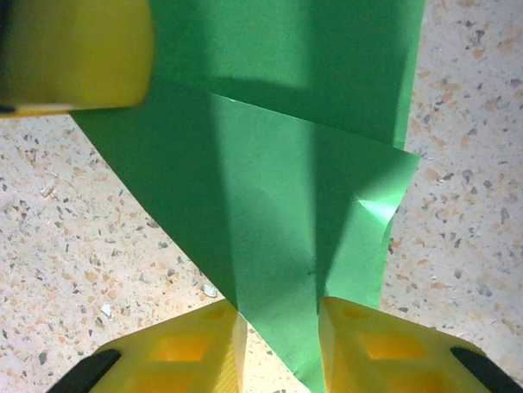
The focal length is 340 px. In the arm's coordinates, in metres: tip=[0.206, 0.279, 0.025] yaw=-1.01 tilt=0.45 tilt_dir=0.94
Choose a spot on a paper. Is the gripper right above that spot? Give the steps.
Paper: pixel (285, 195)
Going straight down, the gripper lands at: (288, 301)
Gap right in the image ≈ 0.000 m
Gap up in the image ≈ 0.032 m
Image right, in the arm's axes = (cos(yaw), sin(yaw)) = (cos(-1.01), sin(-1.01)) = (0.532, -0.847)
Image up, in the arm's axes = (-sin(yaw), cos(yaw)) = (0.847, 0.532)
Move = gap right × image right + gap up × image up = 0.000 × (0.532, -0.847) + 0.032 × (0.847, 0.532) = (0.027, 0.017) m
Target = tip + move = (0.206, 0.279) + (0.027, 0.017) = (0.233, 0.296) m
Distance to move = √(0.027² + 0.017²) = 0.032 m
Lined up (within 0.02 m)? 0.032 ≥ 0.02, so no
